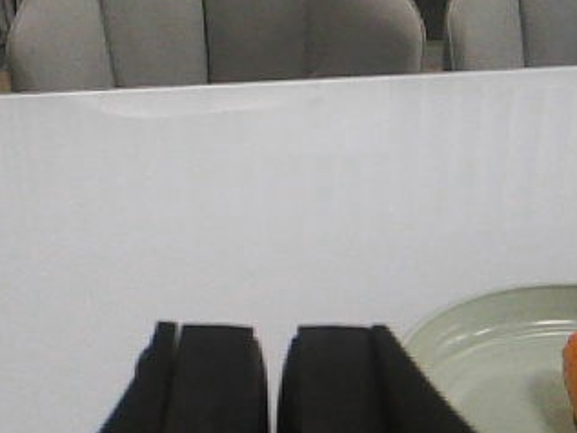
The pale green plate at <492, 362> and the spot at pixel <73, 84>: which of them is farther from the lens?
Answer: the spot at pixel <73, 84>
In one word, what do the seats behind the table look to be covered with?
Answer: Fabric
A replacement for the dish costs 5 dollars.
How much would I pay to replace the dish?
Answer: Replacing the dish would cost 5 dollars.
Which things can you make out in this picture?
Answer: A table, a plate, an orange object, grey seats and gripper fingers
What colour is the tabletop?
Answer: White
